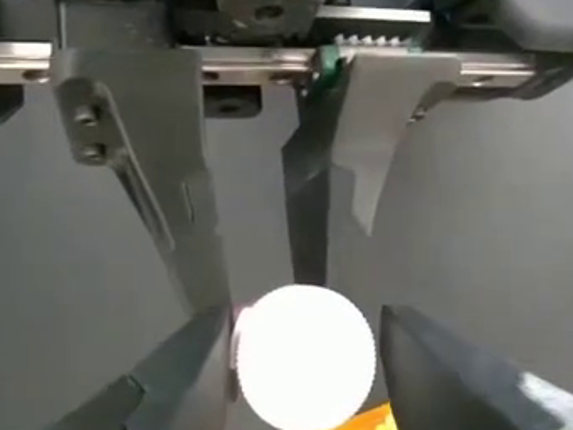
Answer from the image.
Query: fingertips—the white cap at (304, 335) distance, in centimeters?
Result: 1.9 cm
